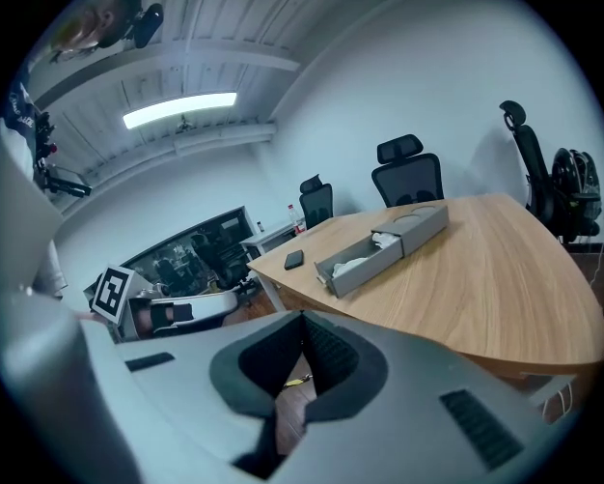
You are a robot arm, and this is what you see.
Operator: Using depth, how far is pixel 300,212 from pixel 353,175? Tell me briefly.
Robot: The 3D distance between pixel 300,212 and pixel 353,175 comes to 1.26 m.
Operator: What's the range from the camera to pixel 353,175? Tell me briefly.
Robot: Seen from the camera, pixel 353,175 lies at a depth of 1.68 m.
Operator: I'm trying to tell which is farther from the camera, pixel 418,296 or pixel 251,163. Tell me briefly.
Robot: Of the pair pixel 418,296 and pixel 251,163, the one farther out is pixel 251,163.
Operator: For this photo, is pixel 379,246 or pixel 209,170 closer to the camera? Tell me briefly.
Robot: Pixel 379,246 and pixel 209,170 differ in depth, and the closer of them is pixel 379,246.
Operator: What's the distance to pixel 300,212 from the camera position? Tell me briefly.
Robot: From where the picture was taken, pixel 300,212 is about 2.70 m away.
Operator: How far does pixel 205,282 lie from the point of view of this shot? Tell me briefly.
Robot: The estimated depth of pixel 205,282 from the camera is 2.41 m.
